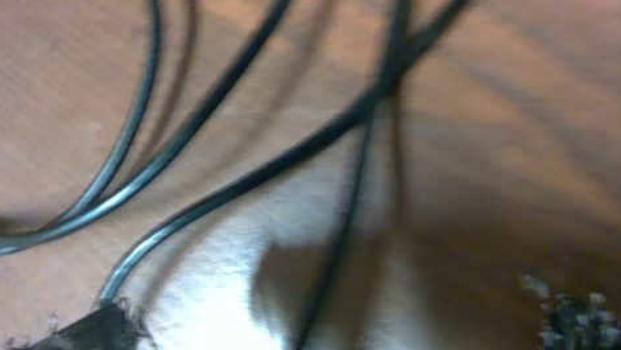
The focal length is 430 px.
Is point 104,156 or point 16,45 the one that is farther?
point 16,45

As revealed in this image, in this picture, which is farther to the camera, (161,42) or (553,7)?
(161,42)

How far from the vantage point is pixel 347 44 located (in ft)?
0.395

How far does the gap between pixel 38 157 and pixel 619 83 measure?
0.600ft

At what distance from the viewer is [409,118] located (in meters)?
0.112

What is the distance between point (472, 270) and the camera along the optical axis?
0.104 metres

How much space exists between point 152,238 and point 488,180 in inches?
3.99

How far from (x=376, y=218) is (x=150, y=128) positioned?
8.0 centimetres

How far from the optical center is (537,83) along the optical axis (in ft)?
0.334

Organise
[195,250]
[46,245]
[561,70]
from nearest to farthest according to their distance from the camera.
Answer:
[561,70] → [195,250] → [46,245]

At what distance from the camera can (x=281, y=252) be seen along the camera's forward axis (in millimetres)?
122

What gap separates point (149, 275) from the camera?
0.453 ft

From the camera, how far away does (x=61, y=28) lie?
6.34 inches

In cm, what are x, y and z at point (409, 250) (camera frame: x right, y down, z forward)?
(2.6, 2.0, 11.0)

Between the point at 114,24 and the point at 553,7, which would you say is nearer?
the point at 553,7

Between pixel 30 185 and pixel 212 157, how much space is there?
78 mm

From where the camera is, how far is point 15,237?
0.157 m

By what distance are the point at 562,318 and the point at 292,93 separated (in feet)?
0.297

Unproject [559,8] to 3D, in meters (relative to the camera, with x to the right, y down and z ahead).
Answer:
(0.061, -0.040, 0.102)

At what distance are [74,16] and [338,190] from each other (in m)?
0.119

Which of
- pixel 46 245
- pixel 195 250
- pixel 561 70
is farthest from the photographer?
pixel 46 245

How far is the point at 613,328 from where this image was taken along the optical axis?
0.091m

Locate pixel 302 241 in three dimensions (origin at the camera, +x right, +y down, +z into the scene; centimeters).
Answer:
(-0.2, 1.9, 12.0)
